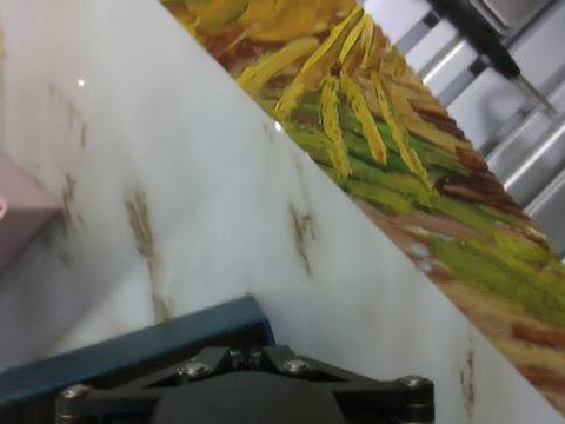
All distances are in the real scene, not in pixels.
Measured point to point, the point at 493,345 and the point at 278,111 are nineteen centimetres apart.
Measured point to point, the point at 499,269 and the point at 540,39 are fourteen centimetres apart.
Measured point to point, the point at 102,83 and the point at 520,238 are twenty-seven centimetres apart.
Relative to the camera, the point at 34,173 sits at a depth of thirty-one centimetres.
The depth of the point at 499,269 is thirty-three centimetres.
